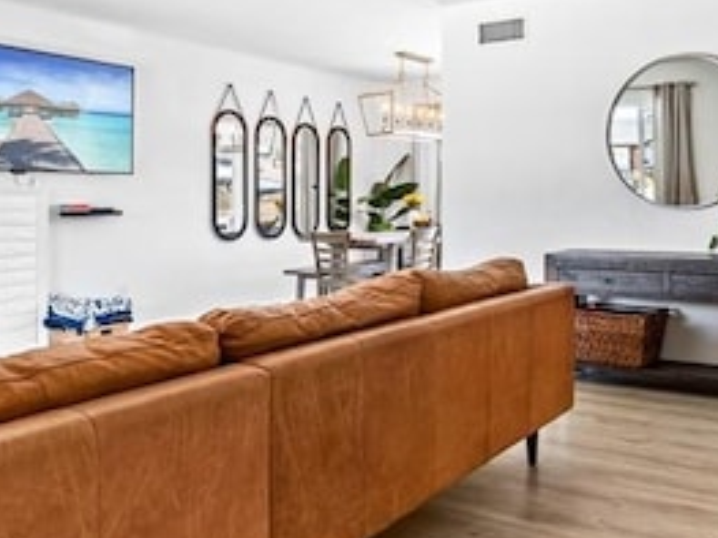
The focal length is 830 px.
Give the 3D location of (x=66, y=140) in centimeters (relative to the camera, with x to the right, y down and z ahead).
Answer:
(-202, -92, 591)

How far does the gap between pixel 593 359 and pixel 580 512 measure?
175 centimetres

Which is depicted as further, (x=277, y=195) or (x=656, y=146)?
(x=277, y=195)

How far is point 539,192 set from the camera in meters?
5.23

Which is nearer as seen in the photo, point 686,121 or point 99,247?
point 686,121

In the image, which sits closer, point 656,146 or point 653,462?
point 653,462

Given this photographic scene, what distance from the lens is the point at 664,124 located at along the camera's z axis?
4.64 meters

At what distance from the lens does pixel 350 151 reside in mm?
8834

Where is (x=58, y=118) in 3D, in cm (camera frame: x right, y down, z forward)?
(-205, -106, 583)

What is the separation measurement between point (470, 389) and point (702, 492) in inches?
39.4

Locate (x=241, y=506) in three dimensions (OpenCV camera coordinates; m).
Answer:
(-0.24, 0.49, 1.82)

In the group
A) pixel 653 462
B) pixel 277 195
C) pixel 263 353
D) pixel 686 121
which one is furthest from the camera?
pixel 277 195

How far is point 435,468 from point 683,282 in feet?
7.40

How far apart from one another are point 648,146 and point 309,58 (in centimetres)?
381

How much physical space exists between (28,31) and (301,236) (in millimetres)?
3252

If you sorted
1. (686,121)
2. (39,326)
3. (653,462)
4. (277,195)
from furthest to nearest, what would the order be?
(277,195) → (39,326) → (686,121) → (653,462)

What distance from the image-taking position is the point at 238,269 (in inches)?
296

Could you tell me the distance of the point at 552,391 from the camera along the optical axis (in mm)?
3220

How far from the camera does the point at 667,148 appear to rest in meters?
4.64

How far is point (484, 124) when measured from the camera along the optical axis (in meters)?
5.41

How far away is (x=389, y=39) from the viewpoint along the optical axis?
21.9 ft

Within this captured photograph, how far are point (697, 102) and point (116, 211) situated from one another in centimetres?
416

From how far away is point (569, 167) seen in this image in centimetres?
508
